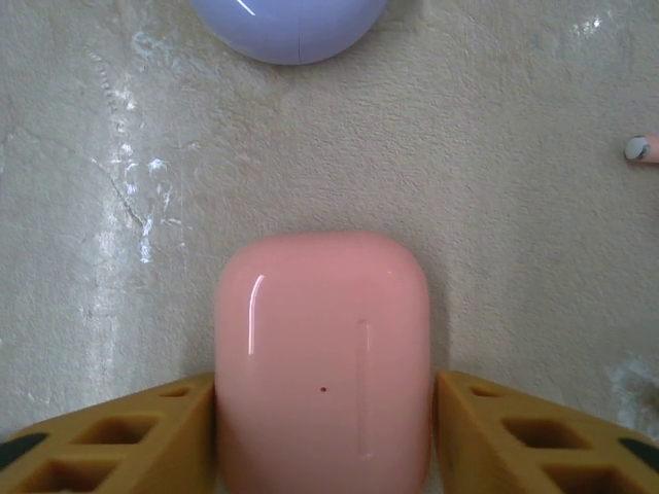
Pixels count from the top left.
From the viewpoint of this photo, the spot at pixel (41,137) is 3.8 inches away.
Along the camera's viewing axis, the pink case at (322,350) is 3.1 inches out.
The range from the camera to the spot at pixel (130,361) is 3.7 inches.
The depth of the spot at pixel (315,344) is 3.1 inches.
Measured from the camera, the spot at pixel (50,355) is 3.7 inches away.
